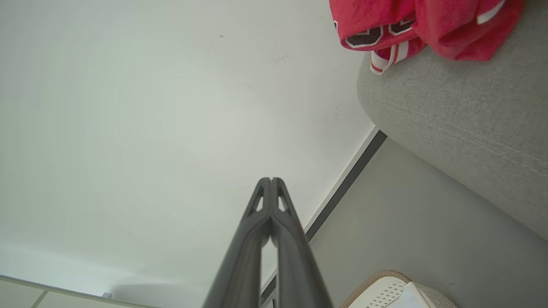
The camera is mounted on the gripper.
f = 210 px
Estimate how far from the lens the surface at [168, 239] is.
About 83.6 centimetres from the camera.

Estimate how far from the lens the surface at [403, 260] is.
About 52.1 centimetres from the camera.

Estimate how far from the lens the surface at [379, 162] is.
About 70.2 centimetres from the camera.

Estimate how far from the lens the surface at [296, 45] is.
About 54.3 centimetres from the camera.

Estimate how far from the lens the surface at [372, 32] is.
About 23.0 centimetres from the camera.

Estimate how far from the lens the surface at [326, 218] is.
About 85.7 centimetres from the camera.

